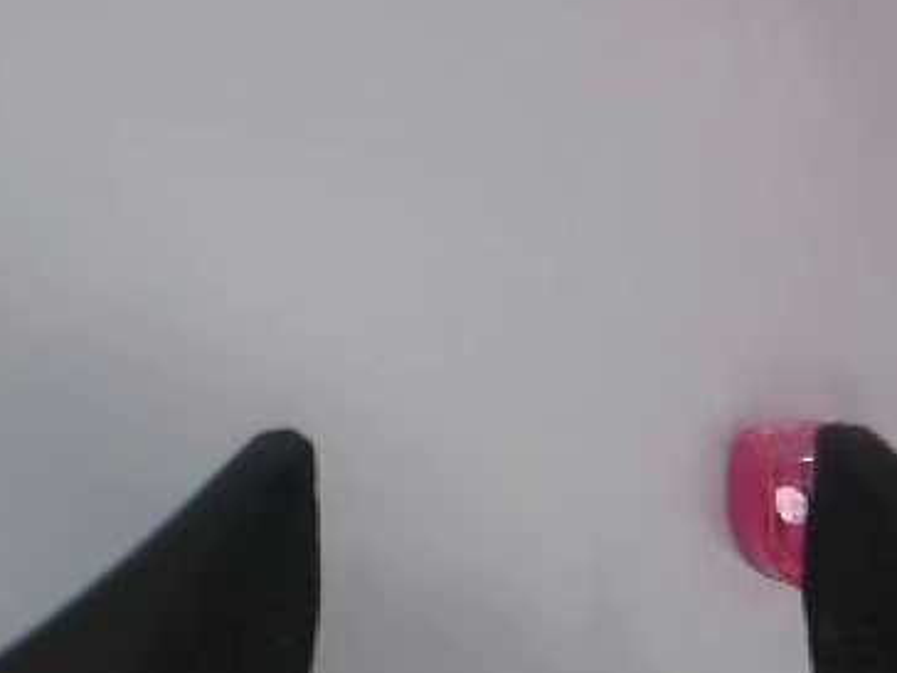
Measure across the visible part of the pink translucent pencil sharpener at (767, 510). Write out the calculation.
Actual size ≈ 3.7 cm
Opposite edges: (762, 572), (776, 422)
Size in pixels = √((776 - 762)² + (572 - 422)²) = 151 px
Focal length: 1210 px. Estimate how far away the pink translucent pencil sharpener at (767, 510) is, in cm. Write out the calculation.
Distance = focal length · actual size / size in pixels = 1210 · 3.7 / 151 = 29.6 cm
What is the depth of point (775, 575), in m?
0.303
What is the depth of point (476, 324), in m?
0.299
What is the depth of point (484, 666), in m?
0.290
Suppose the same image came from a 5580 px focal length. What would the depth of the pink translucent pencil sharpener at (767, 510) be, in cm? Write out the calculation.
Distance = focal length · actual size / size in pixels = 5580 · 3.7 / 151 = 136.7 cm
